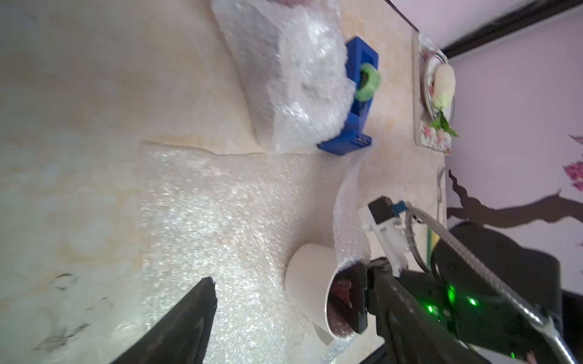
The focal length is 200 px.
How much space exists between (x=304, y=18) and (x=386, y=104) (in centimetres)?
32.7

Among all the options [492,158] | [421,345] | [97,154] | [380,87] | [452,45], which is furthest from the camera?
[452,45]

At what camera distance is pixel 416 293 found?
0.726ft

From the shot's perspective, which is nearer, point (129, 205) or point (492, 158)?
point (129, 205)

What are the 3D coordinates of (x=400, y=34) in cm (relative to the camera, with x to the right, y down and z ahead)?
(26.4, -32.6, 50.2)

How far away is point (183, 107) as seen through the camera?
212 mm

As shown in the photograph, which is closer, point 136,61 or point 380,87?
point 136,61

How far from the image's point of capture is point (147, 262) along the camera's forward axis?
19.1 cm

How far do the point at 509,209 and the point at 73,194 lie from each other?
899 millimetres

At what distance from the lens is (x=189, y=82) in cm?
21.7

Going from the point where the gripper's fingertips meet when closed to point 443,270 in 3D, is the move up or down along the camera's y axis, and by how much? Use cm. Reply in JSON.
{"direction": "down", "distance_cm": 2.4}

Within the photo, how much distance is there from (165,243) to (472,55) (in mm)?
935

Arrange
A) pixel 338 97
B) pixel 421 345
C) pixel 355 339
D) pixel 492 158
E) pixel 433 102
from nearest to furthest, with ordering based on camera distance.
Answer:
pixel 421 345 → pixel 338 97 → pixel 355 339 → pixel 433 102 → pixel 492 158

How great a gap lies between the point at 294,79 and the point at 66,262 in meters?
0.235

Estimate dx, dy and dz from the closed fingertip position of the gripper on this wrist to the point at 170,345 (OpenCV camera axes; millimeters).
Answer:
(-38, -1, -33)

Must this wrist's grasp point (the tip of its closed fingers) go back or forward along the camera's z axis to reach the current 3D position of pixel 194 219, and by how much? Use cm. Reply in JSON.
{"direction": "forward", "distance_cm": 12.1}

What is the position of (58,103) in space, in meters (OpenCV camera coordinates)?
(-0.186, -0.053, 0.160)

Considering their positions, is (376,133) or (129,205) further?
(376,133)

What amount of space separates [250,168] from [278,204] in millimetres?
61

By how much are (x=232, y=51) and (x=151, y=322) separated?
262 millimetres

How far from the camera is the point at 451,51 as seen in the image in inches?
27.32

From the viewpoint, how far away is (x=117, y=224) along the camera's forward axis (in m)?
0.179

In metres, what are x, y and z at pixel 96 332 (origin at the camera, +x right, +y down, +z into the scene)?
(-0.164, 0.122, 0.169)

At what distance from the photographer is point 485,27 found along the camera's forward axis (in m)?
0.627

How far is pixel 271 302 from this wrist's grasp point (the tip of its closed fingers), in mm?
203

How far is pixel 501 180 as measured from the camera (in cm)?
59.0

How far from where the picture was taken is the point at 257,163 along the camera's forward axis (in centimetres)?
26.1
